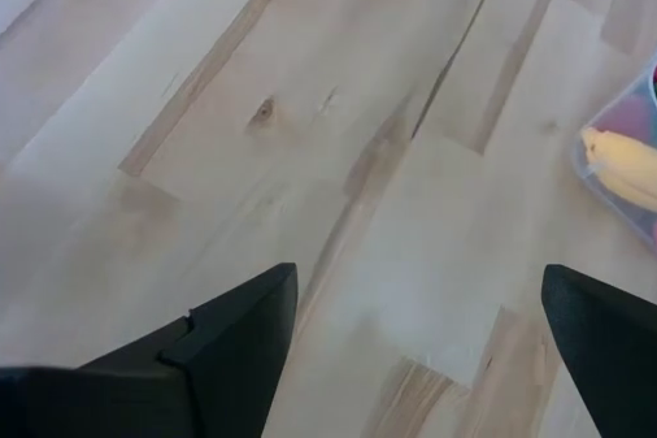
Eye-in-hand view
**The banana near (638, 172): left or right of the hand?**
Right.

